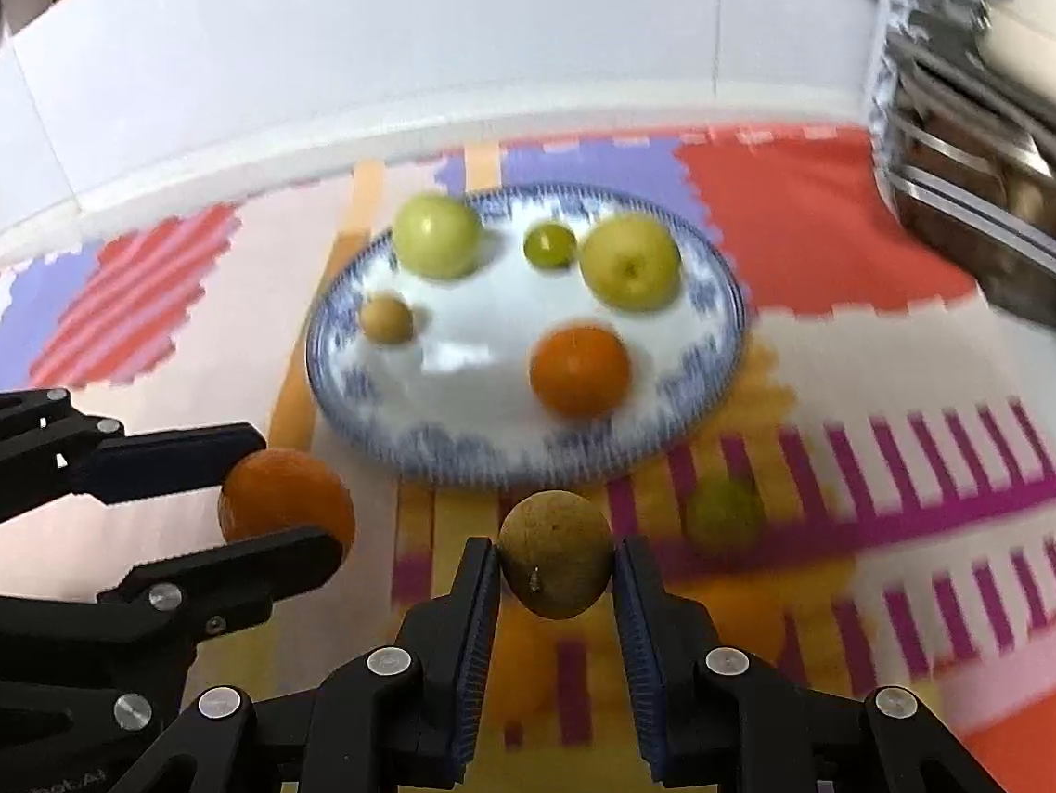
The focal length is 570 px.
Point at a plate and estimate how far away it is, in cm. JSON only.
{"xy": [720, 292], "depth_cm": 27.8}
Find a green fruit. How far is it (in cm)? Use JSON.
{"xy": [722, 514], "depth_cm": 18.9}
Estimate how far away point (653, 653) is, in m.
0.083
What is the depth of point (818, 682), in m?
0.165
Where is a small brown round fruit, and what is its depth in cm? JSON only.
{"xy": [555, 553], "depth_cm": 11.4}
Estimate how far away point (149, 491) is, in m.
0.130
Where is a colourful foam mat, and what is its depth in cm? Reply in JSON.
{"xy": [827, 227], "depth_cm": 33.0}
